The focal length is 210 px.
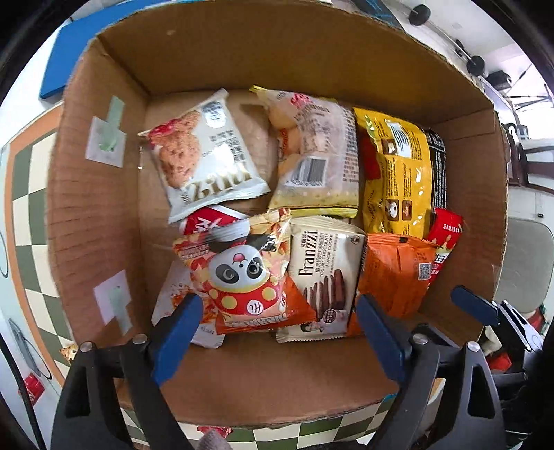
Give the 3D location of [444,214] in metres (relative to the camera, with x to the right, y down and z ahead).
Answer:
(0.150, -0.019, 0.148)

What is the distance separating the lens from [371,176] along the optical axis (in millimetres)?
163

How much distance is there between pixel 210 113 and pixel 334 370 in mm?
217

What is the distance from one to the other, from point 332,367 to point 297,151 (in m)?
0.163

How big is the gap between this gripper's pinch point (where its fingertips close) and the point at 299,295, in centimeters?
2.9

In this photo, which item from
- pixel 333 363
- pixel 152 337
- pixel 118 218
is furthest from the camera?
pixel 333 363

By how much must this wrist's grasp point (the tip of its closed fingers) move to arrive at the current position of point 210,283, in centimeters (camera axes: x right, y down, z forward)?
(-4.1, -0.6, -0.4)

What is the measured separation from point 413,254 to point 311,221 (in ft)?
0.277

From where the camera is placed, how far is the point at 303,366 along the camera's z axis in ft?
0.479

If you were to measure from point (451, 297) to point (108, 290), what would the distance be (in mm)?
279

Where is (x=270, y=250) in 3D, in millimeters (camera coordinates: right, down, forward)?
(-4, 8, 126)

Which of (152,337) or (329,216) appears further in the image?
(329,216)

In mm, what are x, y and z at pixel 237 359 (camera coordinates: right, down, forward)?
(-33, 100, 151)

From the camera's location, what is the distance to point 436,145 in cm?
14.6

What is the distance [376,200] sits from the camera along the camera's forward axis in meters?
0.161

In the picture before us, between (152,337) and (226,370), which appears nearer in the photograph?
(152,337)

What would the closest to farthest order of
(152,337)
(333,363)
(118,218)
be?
1. (152,337)
2. (118,218)
3. (333,363)

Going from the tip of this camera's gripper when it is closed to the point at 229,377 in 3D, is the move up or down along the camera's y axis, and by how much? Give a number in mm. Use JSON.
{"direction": "down", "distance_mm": 70}

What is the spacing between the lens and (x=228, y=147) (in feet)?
0.460

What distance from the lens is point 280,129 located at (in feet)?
0.482

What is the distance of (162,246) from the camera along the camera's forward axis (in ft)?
0.536

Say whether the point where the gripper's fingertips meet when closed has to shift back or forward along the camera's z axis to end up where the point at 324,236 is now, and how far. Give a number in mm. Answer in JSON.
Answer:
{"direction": "forward", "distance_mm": 23}

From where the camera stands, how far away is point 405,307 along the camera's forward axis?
145 mm

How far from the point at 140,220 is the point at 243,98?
0.451 feet

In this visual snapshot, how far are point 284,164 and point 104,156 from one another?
12.8 cm

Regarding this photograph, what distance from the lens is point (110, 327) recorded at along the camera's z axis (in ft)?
0.339

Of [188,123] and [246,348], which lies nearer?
[188,123]
